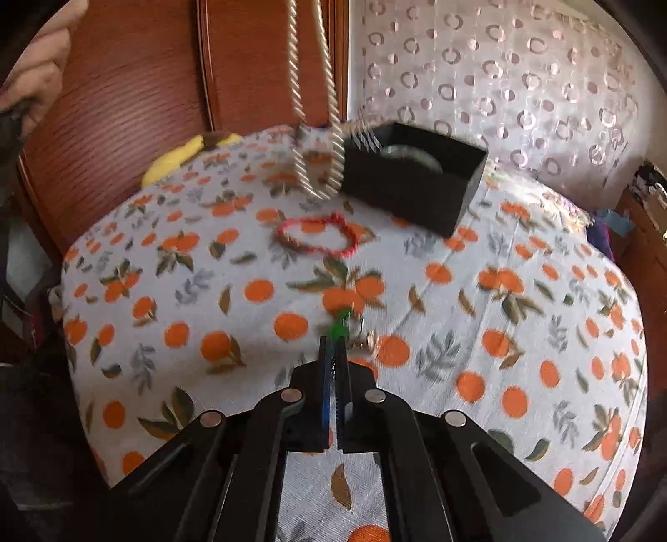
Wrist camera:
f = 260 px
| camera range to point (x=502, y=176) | 905 millimetres. |
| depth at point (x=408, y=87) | 1564 millimetres. |
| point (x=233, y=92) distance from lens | 706 millimetres. |
